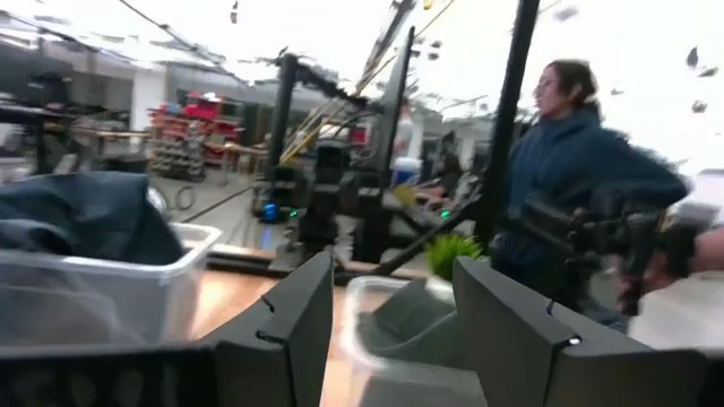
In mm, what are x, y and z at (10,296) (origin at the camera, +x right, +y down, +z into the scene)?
(-360, 91, 368)

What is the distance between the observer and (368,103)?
1.382m

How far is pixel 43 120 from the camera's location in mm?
4060

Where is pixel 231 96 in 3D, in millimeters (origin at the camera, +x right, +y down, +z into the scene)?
(-1969, -1625, 5367)

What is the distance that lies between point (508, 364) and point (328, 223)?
0.692 metres

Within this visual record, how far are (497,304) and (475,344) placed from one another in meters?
0.018

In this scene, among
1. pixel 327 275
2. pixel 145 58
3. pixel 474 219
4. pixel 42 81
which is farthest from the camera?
pixel 145 58

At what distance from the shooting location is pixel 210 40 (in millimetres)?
4910

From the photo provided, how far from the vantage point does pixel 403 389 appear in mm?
260

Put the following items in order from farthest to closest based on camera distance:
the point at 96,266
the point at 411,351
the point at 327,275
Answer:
1. the point at 96,266
2. the point at 411,351
3. the point at 327,275

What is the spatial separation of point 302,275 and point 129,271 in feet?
1.141

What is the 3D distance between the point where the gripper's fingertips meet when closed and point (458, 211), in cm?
70.0

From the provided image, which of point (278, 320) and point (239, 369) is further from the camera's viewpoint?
point (278, 320)

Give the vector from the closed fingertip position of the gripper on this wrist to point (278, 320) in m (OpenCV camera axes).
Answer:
(-0.026, 0.001, -0.044)

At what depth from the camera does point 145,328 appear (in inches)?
15.65

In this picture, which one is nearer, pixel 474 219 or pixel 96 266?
pixel 96 266

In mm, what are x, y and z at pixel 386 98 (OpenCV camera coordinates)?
(67, -342, 1159)

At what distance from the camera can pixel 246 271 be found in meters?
0.759

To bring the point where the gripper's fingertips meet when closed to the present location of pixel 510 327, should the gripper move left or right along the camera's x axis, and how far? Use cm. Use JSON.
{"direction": "right", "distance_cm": 1.9}

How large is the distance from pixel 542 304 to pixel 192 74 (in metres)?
6.108

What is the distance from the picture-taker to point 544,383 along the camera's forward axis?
0.063m

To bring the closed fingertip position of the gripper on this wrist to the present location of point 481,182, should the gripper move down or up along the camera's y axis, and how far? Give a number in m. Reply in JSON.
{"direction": "up", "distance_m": 0.071}

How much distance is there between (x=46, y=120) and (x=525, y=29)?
17.050ft

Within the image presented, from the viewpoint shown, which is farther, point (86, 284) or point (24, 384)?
point (86, 284)

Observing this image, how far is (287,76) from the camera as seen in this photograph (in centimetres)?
111.1

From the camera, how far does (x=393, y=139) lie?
106.4cm

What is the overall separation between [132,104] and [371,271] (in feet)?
19.152
